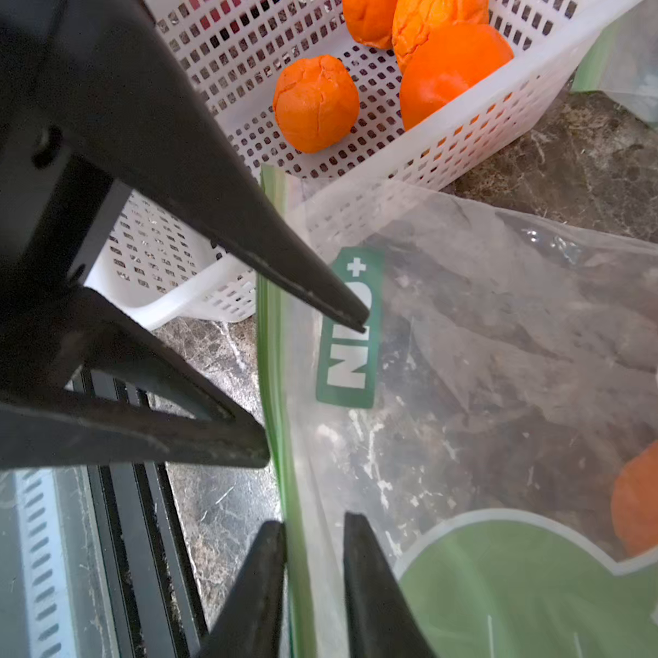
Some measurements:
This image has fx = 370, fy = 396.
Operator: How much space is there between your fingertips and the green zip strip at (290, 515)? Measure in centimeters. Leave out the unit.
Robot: 1.1
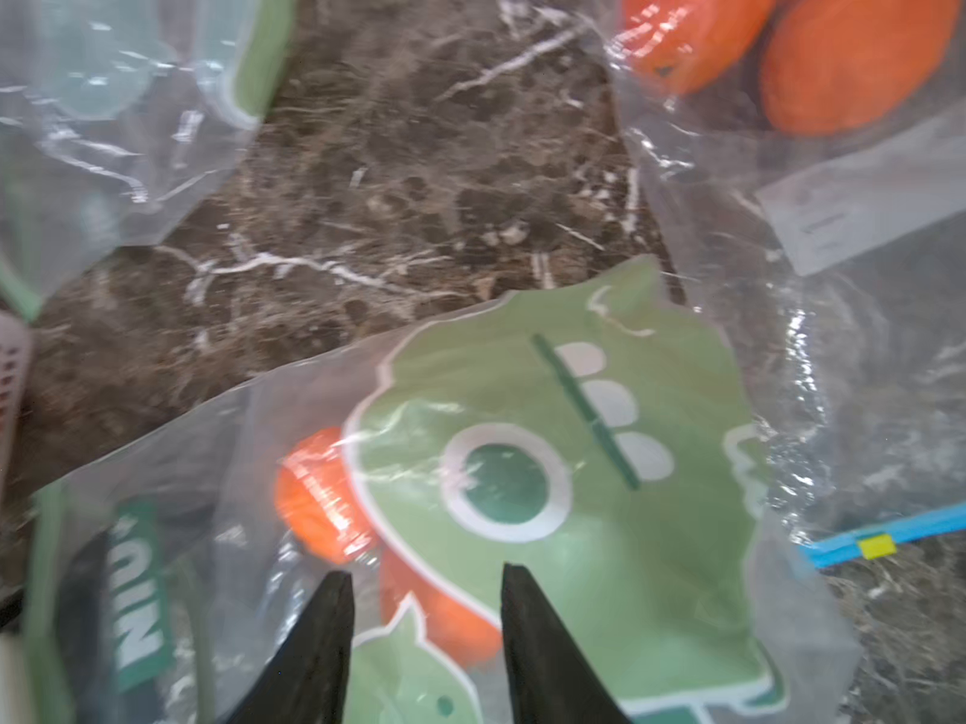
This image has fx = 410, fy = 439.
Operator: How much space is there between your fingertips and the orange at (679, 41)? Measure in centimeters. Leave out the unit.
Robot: 24.5
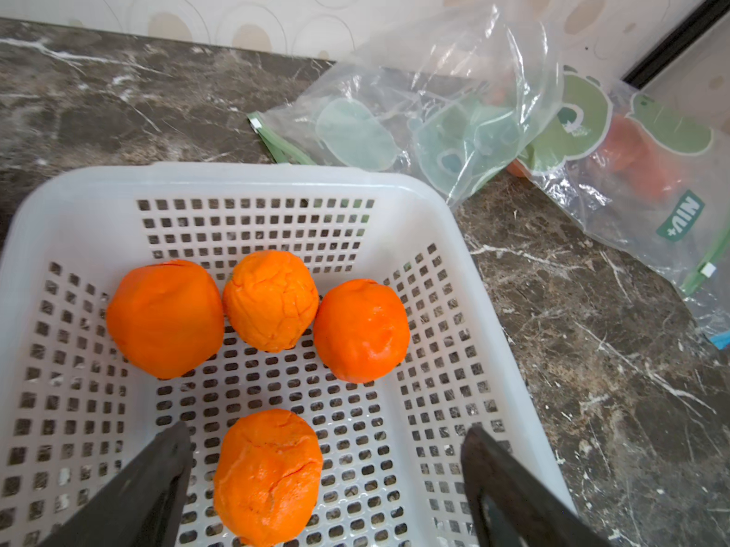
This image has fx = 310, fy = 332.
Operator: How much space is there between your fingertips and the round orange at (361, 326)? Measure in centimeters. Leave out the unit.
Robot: 11.9
